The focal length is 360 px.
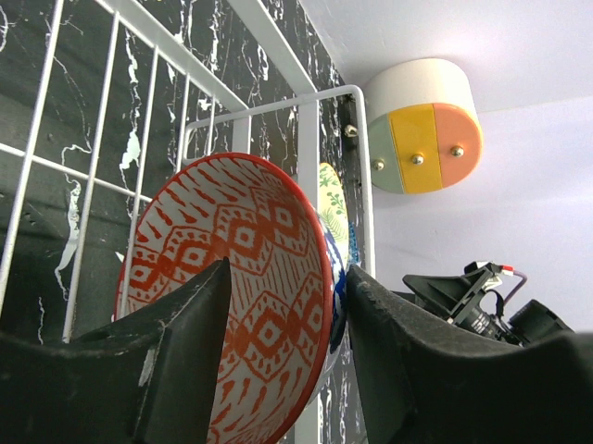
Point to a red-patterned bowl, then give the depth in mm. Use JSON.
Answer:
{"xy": [241, 277], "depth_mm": 179}

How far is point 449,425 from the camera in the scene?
0.059m

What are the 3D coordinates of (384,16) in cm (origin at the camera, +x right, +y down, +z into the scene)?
(16.1, -35.7, 61.5)

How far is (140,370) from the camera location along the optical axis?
0.218 ft

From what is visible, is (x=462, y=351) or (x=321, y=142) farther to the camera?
(x=321, y=142)

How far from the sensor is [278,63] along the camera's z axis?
212 millimetres

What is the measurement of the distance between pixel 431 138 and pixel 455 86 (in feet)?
0.358

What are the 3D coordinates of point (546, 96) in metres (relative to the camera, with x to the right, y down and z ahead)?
(0.587, -0.293, 0.822)

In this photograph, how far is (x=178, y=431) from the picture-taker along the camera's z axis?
8.9 cm

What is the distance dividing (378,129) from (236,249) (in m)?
0.585

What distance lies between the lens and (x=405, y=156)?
729mm

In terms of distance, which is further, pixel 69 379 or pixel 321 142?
pixel 321 142

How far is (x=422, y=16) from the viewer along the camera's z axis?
2.028 feet

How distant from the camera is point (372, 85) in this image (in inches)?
30.33

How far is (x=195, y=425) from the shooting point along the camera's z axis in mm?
104

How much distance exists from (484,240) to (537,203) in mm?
138

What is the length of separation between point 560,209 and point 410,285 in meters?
0.499

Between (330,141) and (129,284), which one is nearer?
(129,284)
